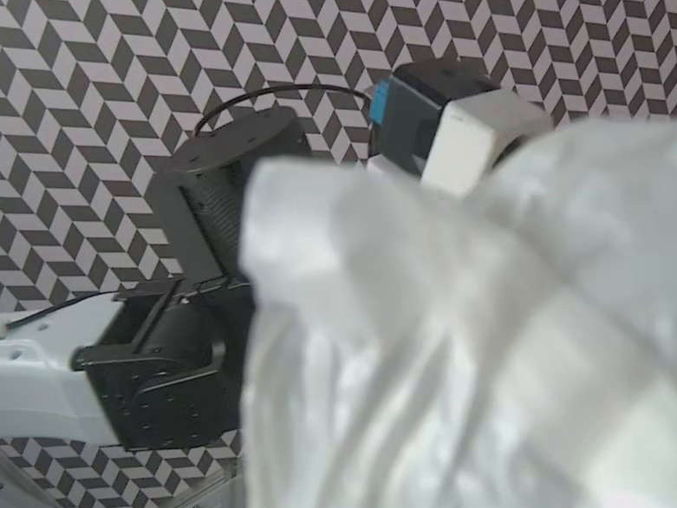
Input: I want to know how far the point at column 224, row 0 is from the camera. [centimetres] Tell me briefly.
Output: 54.8 centimetres, roughly.
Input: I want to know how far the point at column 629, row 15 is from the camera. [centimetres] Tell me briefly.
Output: 63.9 centimetres, roughly.
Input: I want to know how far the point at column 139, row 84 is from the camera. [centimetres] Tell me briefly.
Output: 56.2 centimetres, roughly.
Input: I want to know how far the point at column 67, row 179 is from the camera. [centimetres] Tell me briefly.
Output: 58.5 centimetres, roughly.
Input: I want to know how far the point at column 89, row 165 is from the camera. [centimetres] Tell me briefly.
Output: 58.2 centimetres, roughly.
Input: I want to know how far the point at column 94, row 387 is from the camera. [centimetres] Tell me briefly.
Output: 27.8 centimetres, roughly.
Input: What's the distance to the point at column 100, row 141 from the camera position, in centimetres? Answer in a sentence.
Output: It's about 57.5 centimetres away.
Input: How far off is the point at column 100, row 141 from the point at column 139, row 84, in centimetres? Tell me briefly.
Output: ~6.6 centimetres
